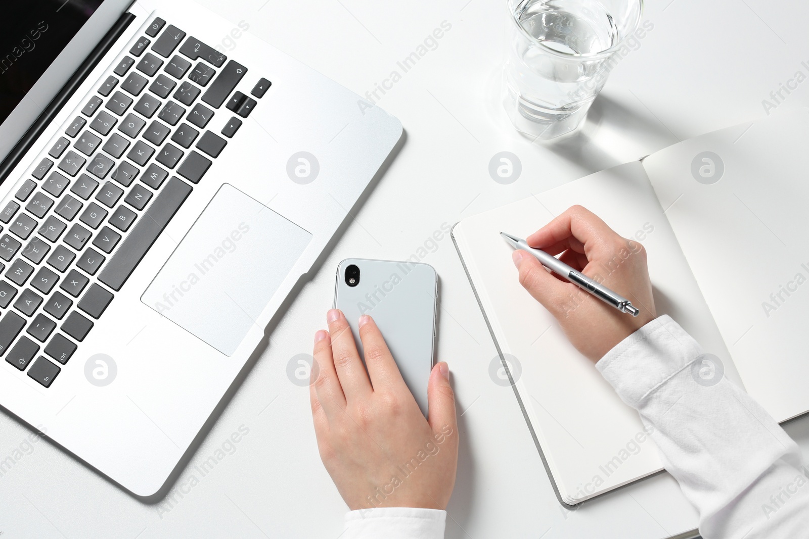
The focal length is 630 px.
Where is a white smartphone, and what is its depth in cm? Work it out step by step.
Position in the image: (394, 312)
Edge pixels: (362, 258), (427, 413)
Span in the image = √((427 − 362)² + (413 − 258)²) = 168 px
Actual span ≈ 12.8 cm
Distance = focal length × actual span ÷ span in the image = 630 × 12.8 ÷ 168 = 48.0 cm
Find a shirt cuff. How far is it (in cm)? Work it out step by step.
Position in the image: (648, 359)
Edge pixels: (610, 384), (687, 334)
Span in the image = √((687 − 610)² + (384 − 334)²) = 92 px
Actual span ≈ 6.5 cm
Distance = focal length × actual span ÷ span in the image = 630 × 6.5 ÷ 92 = 44.5 cm
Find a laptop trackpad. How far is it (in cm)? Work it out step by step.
Position in the image: (226, 269)
Edge pixels: (181, 326), (272, 211)
Span in the image = √((272 − 181)² + (326 − 211)²) = 147 px
Actual span ≈ 10.7 cm
Distance = focal length × actual span ÷ span in the image = 630 × 10.7 ÷ 147 = 45.9 cm
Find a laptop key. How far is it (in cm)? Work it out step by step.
Position in the image: (144, 234)
Edge pixels: (106, 284), (183, 181)
Span in the image = √((183 − 106)² + (284 − 181)²) = 129 px
Actual span ≈ 9.4 cm
Distance = focal length × actual span ÷ span in the image = 630 × 9.4 ÷ 129 = 45.9 cm
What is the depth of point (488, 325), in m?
0.47
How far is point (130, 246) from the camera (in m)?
0.45
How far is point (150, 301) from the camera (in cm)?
45.0
